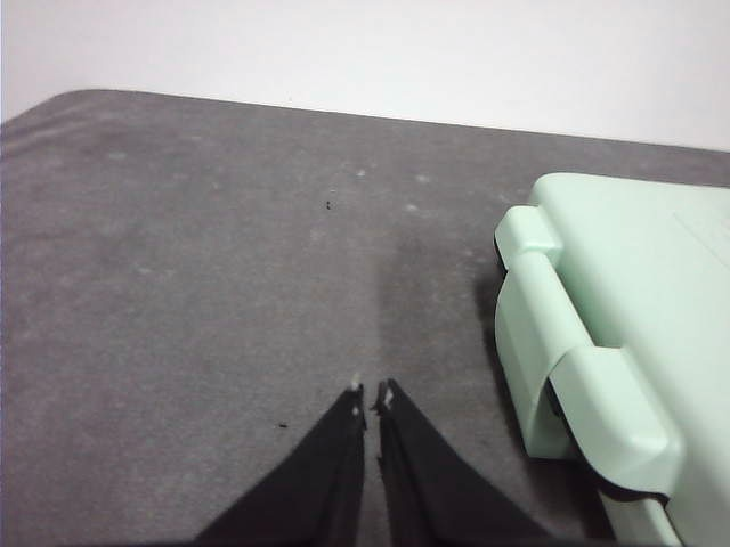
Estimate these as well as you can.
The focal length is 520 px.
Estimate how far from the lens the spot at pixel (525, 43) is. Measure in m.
Roughly 0.644 m
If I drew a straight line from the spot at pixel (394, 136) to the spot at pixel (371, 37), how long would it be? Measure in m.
Roughly 0.124 m
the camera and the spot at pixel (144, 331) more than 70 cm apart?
Nope
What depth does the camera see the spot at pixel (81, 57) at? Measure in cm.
Roughly 64.3 cm
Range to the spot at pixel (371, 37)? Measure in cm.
Roughly 63.6 cm
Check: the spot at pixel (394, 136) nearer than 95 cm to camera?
Yep
